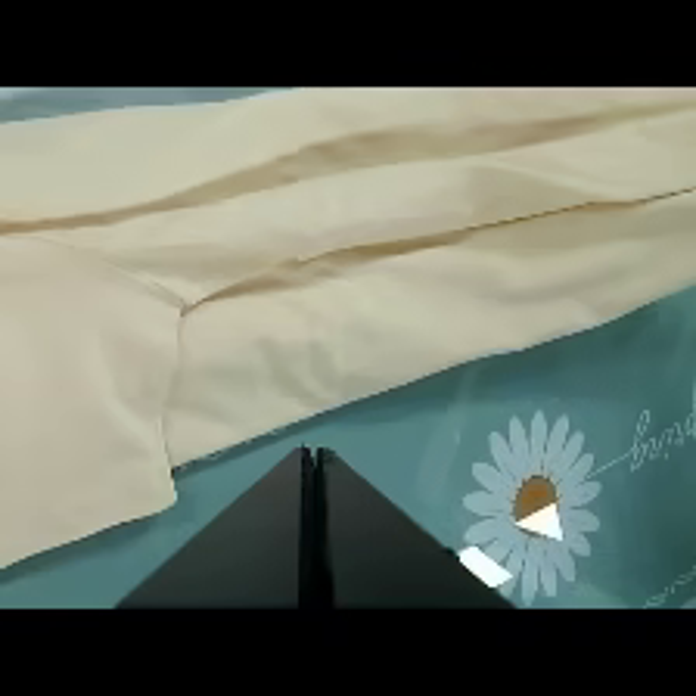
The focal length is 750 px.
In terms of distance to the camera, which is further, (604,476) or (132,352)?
(604,476)

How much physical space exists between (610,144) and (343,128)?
0.200 m

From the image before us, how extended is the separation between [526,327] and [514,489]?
101 mm

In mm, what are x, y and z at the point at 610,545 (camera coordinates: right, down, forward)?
(196, 127, 511)

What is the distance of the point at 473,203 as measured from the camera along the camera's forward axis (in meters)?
0.438

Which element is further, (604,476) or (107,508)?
(604,476)

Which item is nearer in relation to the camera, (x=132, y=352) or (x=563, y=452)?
(x=132, y=352)

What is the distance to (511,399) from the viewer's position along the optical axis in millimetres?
467

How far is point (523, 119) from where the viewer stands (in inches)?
17.78

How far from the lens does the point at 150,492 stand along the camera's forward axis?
1.145 feet

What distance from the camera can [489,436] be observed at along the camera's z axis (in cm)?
45.7

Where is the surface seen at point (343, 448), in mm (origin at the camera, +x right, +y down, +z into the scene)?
(10, 48, 405)

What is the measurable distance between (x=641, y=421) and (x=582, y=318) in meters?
0.106

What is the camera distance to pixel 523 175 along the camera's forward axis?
17.61 inches

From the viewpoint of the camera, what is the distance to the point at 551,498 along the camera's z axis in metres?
0.483

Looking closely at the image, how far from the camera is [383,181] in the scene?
1.352 feet

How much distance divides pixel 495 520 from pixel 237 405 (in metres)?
0.187

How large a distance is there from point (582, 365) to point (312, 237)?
0.221 meters

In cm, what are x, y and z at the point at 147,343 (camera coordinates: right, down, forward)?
(-8.3, -0.8, 35.1)

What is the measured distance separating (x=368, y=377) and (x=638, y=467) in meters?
0.238

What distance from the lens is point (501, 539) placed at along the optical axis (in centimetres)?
46.1
